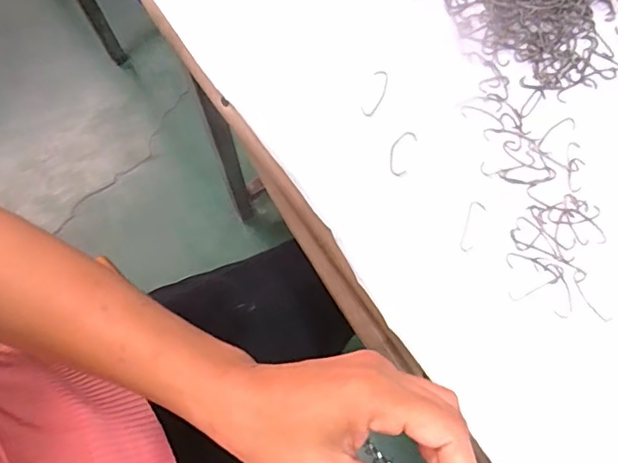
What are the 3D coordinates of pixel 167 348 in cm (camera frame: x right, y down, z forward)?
(-7.0, 5.8, 26.6)

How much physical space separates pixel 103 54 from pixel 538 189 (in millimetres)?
1141

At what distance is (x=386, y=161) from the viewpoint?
0.404 meters

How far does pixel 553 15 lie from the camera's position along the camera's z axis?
17.20 inches

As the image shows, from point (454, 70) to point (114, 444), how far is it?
35.9 cm

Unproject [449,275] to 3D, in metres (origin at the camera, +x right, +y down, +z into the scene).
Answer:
(0.101, 0.032, 0.386)

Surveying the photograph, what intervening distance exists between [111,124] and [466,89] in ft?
3.310

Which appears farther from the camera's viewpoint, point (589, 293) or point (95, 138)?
point (95, 138)

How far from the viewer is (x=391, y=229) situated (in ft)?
1.281

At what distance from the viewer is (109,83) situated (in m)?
1.257

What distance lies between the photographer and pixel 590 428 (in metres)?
0.362

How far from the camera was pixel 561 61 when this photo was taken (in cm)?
43.1

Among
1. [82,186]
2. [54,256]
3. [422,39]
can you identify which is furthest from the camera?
[82,186]

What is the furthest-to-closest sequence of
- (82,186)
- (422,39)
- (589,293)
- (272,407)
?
(82,186), (422,39), (589,293), (272,407)

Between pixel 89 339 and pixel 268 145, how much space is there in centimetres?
20.5

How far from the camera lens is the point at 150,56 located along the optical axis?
129.1 centimetres

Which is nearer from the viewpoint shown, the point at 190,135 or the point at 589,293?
the point at 589,293

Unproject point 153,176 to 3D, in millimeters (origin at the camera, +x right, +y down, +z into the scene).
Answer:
(-358, -126, 1238)

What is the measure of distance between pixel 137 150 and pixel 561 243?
1045 mm

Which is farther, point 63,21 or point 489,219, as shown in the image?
point 63,21

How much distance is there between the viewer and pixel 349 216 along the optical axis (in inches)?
15.43

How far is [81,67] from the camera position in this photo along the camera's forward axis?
126.6 centimetres

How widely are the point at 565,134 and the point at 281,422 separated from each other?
0.319 metres
